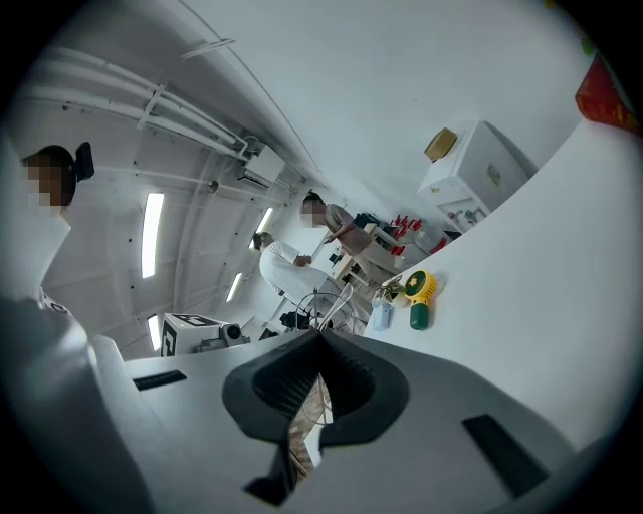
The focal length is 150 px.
Q1. Camera-wise, the point at (364, 132) or the point at (409, 211), which is closer?
A1. point at (364, 132)

Q2. I want to know how far the point at (251, 280) is from the camera. Answer in meters.
A2. 5.93

Q3. For the point at (319, 234) and the point at (336, 224), how much farther from the camera is the first, in meters?
A3. 3.54

Q4. Estimate the distance from the camera to the point at (451, 282). Answer in meters.
A4. 0.26

Q5. Is the point at (355, 187) less than 5.9 meters from the camera? Write 1 for yes and 0 for no.
A5. 1

